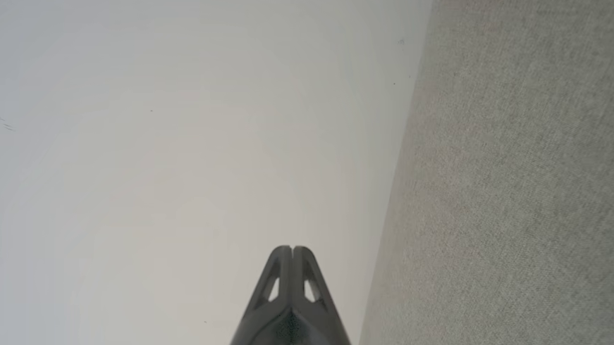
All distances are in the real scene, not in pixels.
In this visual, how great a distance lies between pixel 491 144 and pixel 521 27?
0.064 m

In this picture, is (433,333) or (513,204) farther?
(433,333)

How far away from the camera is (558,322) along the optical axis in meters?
0.153

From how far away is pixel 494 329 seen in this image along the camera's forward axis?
0.197 meters

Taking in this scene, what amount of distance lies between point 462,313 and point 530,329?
6.3 cm

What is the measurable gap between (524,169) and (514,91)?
43 mm

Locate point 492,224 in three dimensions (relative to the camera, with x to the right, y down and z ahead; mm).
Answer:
(108, 31, 204)

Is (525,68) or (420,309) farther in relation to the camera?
(420,309)

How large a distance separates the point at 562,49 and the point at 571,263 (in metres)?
0.096

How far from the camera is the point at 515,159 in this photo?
188 millimetres

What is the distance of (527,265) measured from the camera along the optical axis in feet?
0.574

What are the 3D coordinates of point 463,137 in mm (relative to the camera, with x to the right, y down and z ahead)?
(106, -23, 242)

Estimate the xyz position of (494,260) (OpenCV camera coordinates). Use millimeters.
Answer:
(108, 51, 200)

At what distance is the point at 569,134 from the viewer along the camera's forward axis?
0.154 meters

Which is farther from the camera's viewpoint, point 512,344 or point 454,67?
point 454,67

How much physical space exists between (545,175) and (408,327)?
21.9 cm

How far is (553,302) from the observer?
158 millimetres

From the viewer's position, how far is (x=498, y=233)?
19.7cm

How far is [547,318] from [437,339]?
12.0 centimetres

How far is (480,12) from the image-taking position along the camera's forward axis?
0.228 m

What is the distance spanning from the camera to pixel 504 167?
19.6 cm
